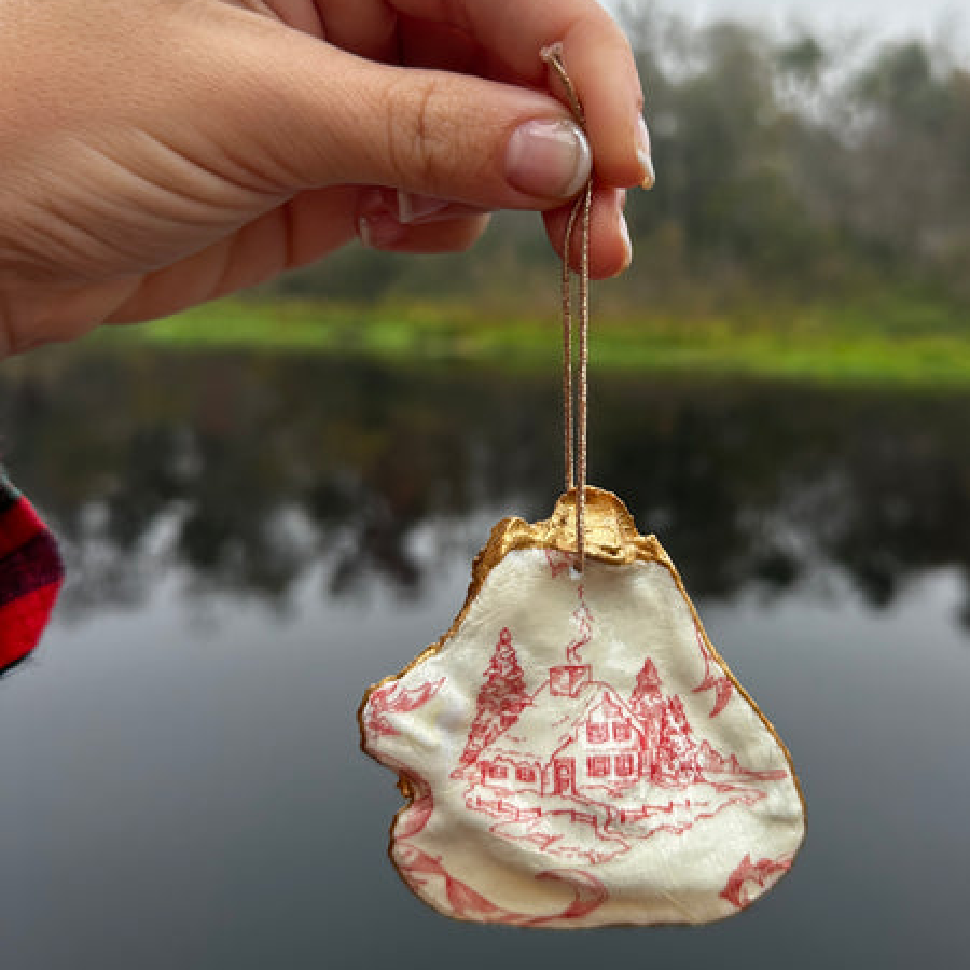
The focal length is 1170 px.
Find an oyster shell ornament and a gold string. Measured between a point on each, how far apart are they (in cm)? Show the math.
Oyster shell ornament: at (580, 721), depth ≈ 21.1 cm
Gold string: at (567, 330), depth ≈ 22.8 cm
Gap in the image plane ≈ 7.1 cm
Depth gap = 22.8 - 21.1 = 1.7 cm
Distance = √(gap in the image plane² + depth gap²) = √(7.1² + 1.7²) = 7.3 cm
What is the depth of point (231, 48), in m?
0.205
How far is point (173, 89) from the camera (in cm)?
20.5
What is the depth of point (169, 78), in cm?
20.5
